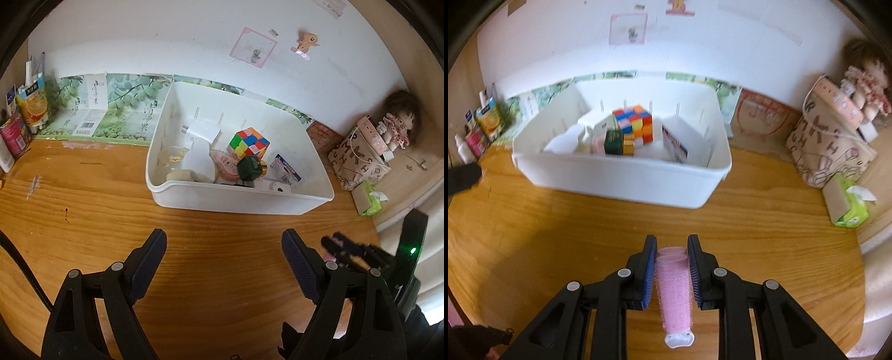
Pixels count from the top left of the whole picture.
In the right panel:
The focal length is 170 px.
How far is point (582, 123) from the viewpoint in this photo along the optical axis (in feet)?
0.918

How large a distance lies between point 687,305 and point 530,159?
237mm

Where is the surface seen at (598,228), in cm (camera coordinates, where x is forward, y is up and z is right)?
(20.2, -4.2, -9.5)

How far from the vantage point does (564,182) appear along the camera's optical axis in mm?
204

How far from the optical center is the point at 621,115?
0.247 meters

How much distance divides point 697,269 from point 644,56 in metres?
0.354

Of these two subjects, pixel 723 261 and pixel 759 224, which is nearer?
pixel 723 261

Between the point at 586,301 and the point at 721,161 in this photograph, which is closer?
the point at 586,301

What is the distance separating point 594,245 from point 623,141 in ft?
0.474

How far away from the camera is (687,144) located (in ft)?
0.726

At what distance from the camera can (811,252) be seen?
7.95 inches

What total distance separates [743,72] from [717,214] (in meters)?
0.280

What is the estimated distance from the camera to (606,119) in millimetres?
291

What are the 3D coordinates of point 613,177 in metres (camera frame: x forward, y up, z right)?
(0.183, 0.020, -0.066)

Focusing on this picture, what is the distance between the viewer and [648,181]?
0.182 metres

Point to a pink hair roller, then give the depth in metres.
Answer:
(673, 288), 0.096 metres

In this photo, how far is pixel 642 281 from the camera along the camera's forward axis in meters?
0.072

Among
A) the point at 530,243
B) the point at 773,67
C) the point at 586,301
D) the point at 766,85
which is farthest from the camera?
the point at 766,85
